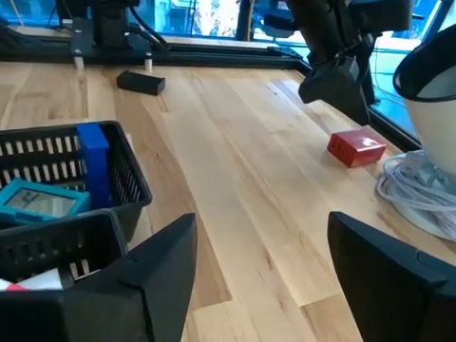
**I'm curious how wide the red charger at (x=357, y=147) is. Tell me briefly.**
The physical width of the red charger at (x=357, y=147) comes out to 2.5 inches.

**Tell me the distance from the viewpoint to the red charger at (x=357, y=147). Tell me briefly.**
From the lens, the red charger at (x=357, y=147) is about 14.5 inches away.

